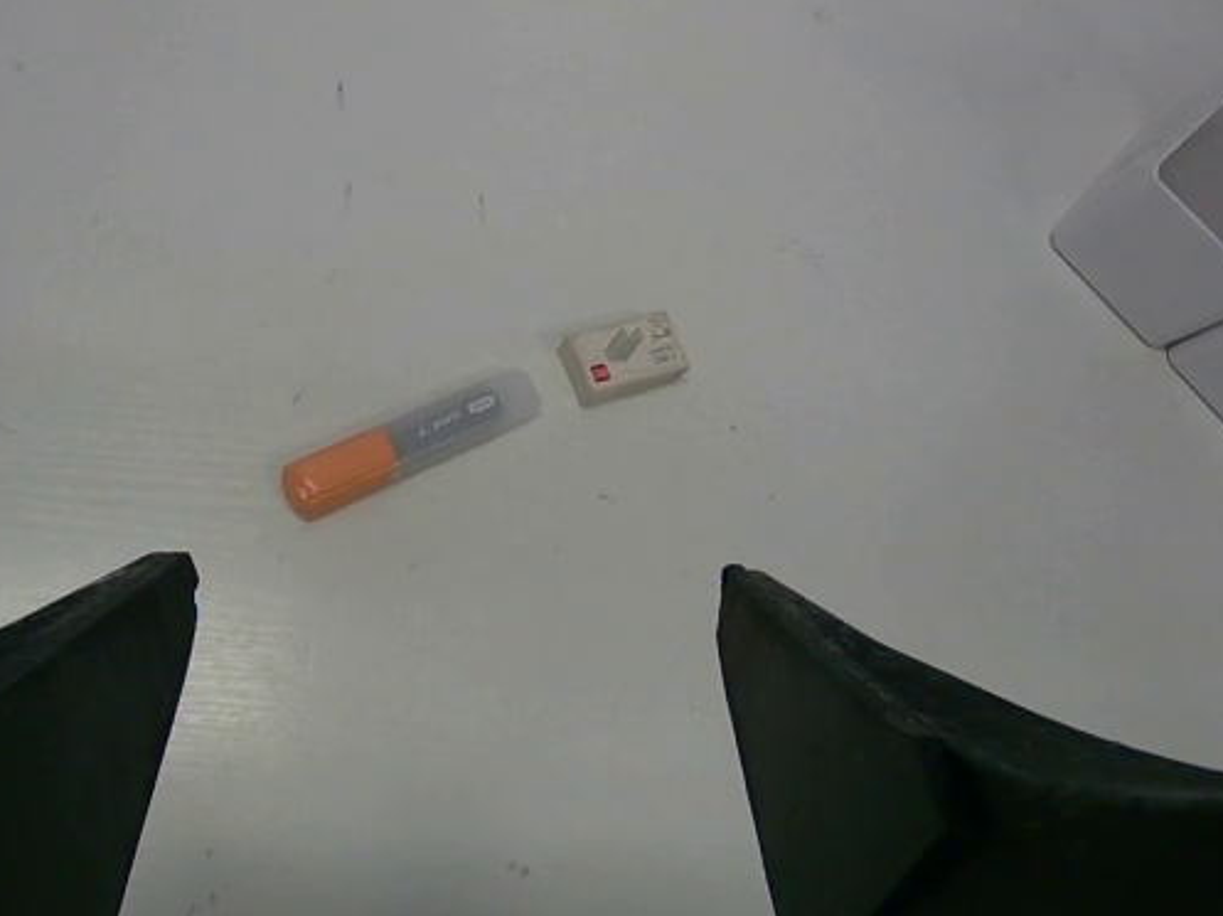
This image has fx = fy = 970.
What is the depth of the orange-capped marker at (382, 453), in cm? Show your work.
Actual size ≈ 12.0 cm
Opposite edges: (284, 499), (533, 385)
Size in the image = √((533 − 284)² + (499 − 385)²) = 274 px
Depth = focal length × actual size / size in the image = 970 × 12.0 / 274 = 42.5 cm
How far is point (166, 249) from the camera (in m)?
0.414
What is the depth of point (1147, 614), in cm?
49.6
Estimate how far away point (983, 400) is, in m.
0.509
